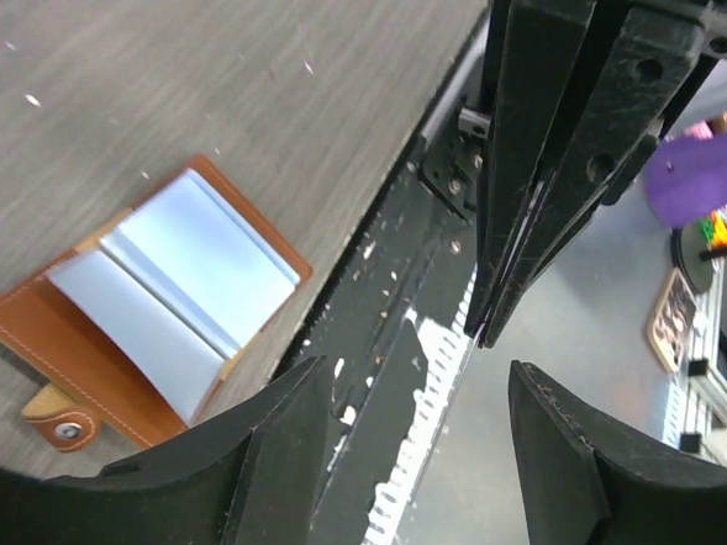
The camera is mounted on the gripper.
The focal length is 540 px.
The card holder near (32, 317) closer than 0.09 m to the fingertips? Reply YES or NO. NO.
